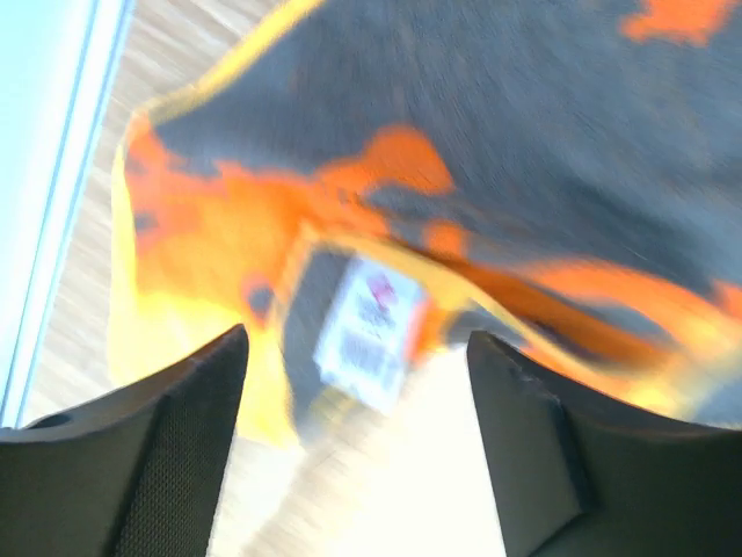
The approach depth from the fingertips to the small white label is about 0.8 inches.
